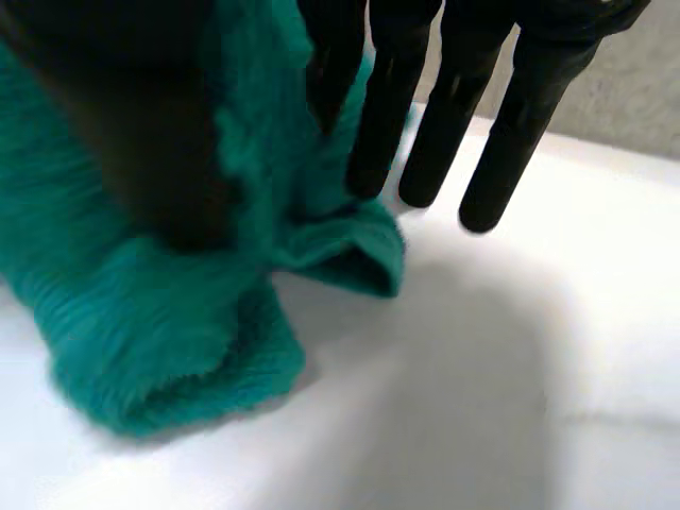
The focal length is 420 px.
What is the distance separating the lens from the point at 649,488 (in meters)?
0.10

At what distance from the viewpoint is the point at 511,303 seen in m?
0.17

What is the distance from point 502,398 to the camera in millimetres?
124

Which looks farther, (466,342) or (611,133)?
(611,133)

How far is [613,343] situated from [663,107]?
47.8 cm

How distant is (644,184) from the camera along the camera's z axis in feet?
1.15

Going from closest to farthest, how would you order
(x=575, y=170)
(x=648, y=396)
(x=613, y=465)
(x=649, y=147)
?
(x=613, y=465) < (x=648, y=396) < (x=575, y=170) < (x=649, y=147)

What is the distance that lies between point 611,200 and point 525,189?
6.2cm

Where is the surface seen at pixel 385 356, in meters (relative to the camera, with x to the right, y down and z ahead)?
(0.016, 0.034, 0.137)

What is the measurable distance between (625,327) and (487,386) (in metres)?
0.07

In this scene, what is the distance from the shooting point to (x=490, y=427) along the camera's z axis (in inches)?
4.50

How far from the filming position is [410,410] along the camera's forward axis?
118 millimetres

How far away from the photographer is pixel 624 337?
155 mm

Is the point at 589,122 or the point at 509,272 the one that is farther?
the point at 589,122

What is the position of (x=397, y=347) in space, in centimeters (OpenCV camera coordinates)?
(2.1, 3.2, 14.1)

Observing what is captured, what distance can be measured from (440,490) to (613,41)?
1.911 ft

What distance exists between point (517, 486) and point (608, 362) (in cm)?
6.6

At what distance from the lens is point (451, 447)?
10.8 cm

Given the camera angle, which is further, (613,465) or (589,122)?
(589,122)

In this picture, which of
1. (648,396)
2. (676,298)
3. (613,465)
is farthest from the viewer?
(676,298)

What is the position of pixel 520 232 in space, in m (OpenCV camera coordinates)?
(0.101, -0.011, 0.229)

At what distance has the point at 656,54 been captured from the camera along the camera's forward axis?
0.47m
